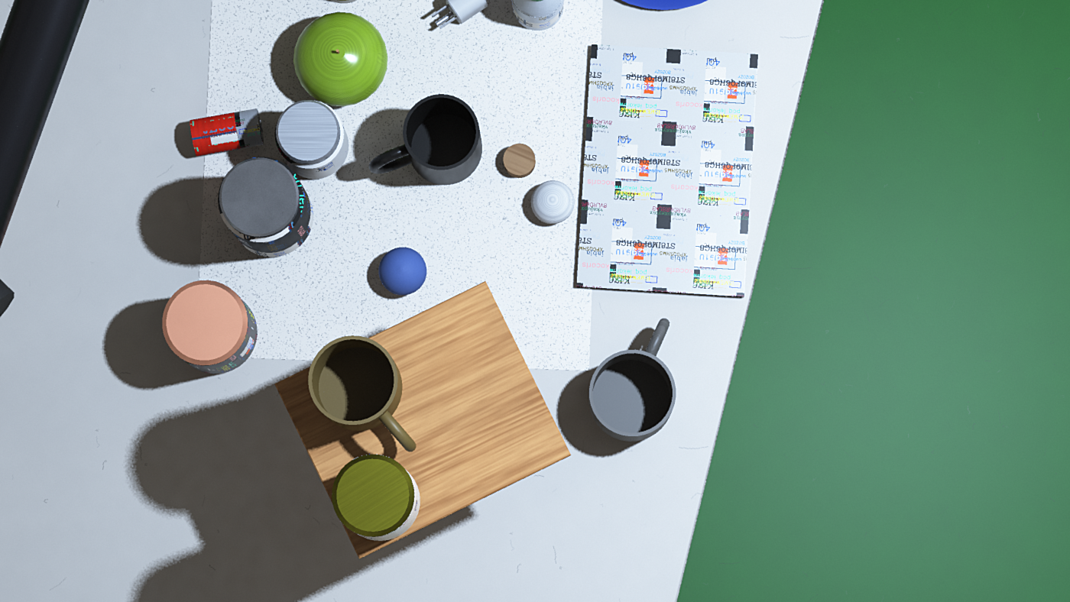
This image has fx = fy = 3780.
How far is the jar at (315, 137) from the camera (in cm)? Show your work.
Real span ≈ 5.9 cm
Endpoints: (281, 154), (342, 124)
Span in the image = sqrt((342 - 281)^2 + (154 - 124)^2) = 68 px
Distance from the camera = focal length * real span / span in the image = 3780 * 5.9 / 68 = 328.0 cm
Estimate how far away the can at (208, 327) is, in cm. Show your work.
Real span ≈ 7.2 cm
Endpoints: (180, 356), (239, 297)
Span in the image = sqrt((239 - 180)^2 + (356 - 297)^2) = 83 px
Distance from the camera = focal length * real span / span in the image = 3780 * 7.2 / 83 = 327.9 cm
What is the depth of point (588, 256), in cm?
335.7
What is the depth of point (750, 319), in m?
4.149
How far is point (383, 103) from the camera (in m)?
3.382
